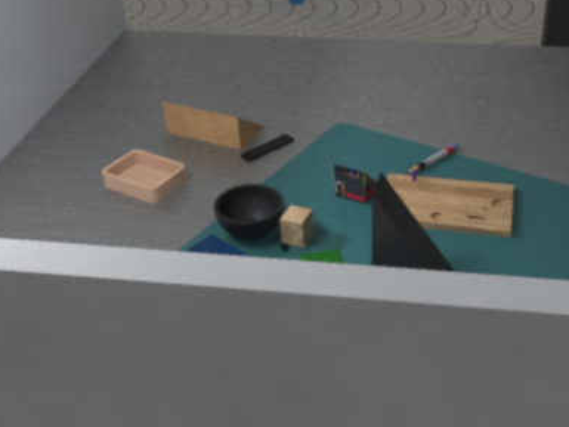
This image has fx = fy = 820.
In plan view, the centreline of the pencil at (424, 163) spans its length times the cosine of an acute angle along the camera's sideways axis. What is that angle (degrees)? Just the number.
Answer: 40
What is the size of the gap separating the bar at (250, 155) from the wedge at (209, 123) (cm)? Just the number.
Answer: 2
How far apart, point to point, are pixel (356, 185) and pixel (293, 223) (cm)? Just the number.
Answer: 12
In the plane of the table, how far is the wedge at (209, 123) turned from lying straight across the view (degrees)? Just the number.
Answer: 28
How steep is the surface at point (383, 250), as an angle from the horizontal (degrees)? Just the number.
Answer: 90
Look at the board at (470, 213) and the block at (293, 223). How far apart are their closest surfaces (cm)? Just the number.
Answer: 8
